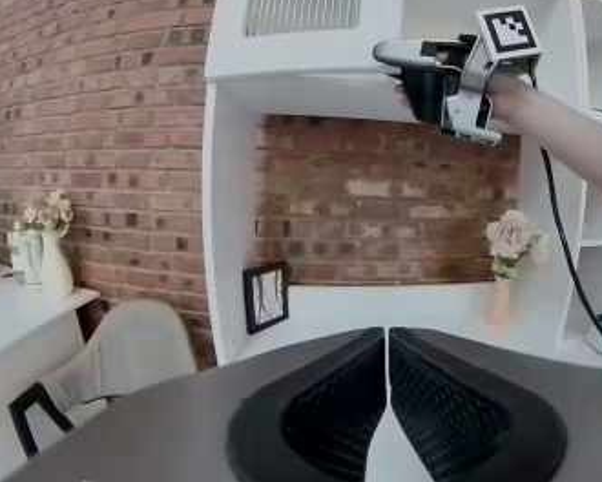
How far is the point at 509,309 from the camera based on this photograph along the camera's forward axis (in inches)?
22.75

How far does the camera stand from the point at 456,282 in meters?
0.736

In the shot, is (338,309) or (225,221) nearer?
(225,221)

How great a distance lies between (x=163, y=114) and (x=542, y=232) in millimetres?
1010

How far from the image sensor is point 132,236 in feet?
2.725

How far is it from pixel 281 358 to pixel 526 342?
28.33 inches

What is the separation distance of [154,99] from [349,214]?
0.644 m

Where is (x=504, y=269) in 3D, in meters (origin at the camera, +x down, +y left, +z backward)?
(0.084, -0.464, -0.531)

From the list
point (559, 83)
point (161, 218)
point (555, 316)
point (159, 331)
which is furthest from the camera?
point (161, 218)

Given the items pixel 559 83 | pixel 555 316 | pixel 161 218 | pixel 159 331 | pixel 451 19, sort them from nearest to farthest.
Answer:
pixel 559 83, pixel 555 316, pixel 451 19, pixel 159 331, pixel 161 218

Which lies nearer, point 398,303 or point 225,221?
point 225,221

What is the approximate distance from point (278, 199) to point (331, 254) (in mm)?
204

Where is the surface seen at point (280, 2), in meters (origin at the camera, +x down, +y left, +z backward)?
(-0.367, 0.058, -0.351)

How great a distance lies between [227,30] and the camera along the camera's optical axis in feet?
1.195

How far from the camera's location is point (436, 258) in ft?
2.380

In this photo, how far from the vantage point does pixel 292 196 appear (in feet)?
2.404

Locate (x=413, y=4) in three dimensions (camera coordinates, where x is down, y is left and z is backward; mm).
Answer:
(-579, -237, -484)

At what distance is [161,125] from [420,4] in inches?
30.03

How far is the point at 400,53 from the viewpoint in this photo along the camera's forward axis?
25.0cm

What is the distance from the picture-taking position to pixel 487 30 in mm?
187

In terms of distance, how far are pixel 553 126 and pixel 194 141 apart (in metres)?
0.796

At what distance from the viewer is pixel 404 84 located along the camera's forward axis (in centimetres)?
30.3
